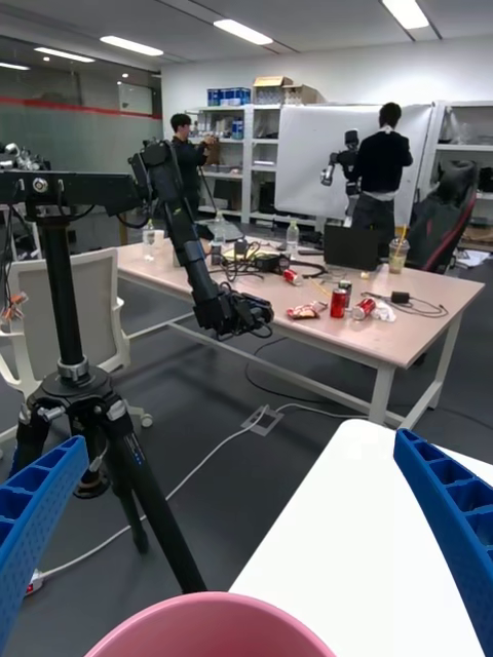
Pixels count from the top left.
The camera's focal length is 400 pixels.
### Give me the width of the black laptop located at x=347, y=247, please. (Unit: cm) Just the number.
27.2

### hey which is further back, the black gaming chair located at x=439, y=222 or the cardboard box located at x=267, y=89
cardboard box

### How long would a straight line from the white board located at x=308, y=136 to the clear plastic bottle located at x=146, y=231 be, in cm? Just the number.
435.6

